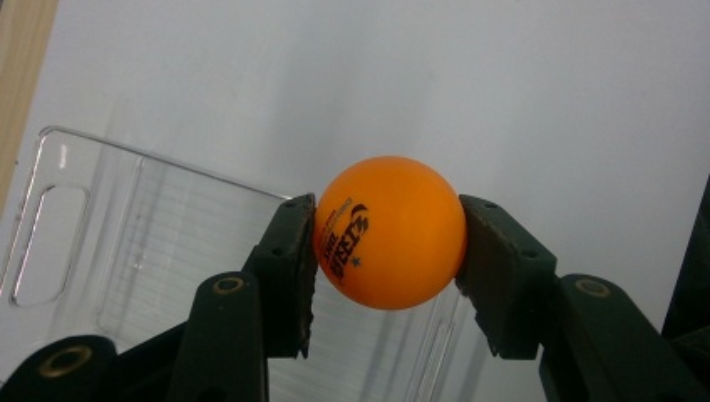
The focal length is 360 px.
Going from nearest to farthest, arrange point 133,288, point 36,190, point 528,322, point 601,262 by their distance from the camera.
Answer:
1. point 528,322
2. point 601,262
3. point 133,288
4. point 36,190

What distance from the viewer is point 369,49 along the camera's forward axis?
260 mm

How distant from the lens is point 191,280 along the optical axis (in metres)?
0.284

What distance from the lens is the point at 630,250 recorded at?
22.1 cm

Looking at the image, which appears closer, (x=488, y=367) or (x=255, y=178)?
(x=488, y=367)

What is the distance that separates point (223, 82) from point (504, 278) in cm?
27.4

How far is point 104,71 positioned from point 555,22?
35.4cm

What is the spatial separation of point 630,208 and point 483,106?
11.0cm

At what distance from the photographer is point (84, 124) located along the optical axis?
1.031 ft

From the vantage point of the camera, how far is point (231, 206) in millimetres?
278

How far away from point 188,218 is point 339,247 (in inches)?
9.69

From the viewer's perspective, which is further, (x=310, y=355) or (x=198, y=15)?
(x=198, y=15)

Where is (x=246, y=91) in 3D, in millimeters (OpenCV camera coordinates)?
(-84, -85, 281)

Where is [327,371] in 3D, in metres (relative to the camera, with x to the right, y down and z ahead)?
(-0.020, 0.121, 0.259)

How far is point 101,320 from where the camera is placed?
0.997 feet

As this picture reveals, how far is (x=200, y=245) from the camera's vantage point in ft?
0.930

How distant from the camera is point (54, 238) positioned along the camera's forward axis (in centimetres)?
31.8
